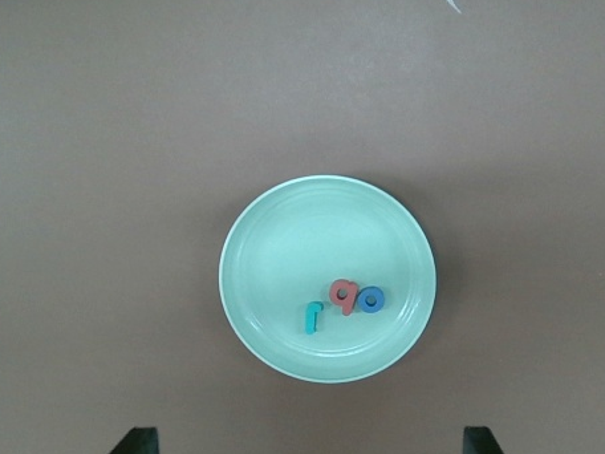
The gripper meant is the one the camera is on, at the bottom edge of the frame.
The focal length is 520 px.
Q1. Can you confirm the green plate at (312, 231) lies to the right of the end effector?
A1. no

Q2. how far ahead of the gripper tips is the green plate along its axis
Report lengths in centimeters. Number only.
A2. 31.8

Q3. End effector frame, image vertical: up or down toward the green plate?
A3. up

